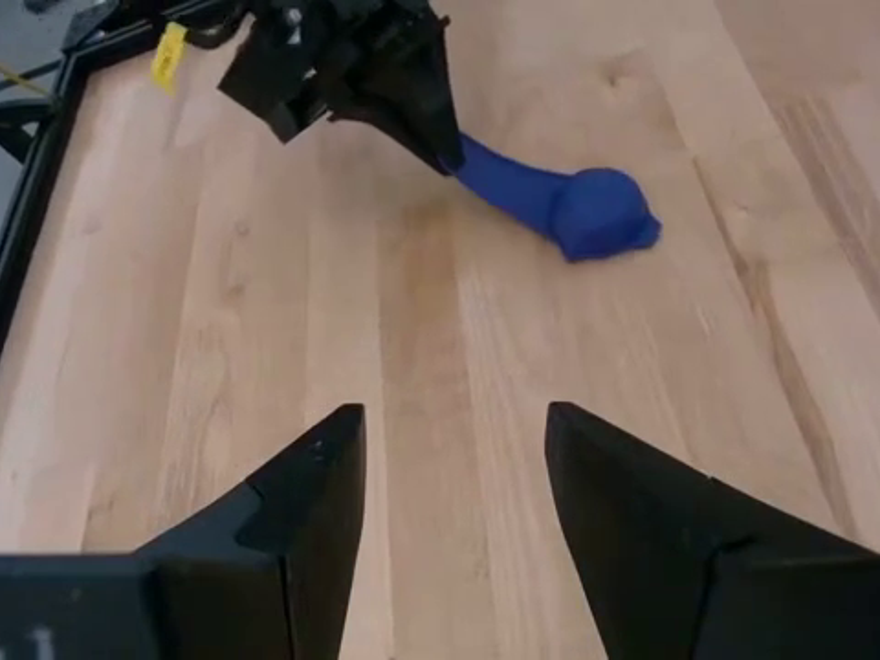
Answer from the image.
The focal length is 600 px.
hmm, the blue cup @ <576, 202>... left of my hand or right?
right
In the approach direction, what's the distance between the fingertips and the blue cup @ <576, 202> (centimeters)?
21.9 cm
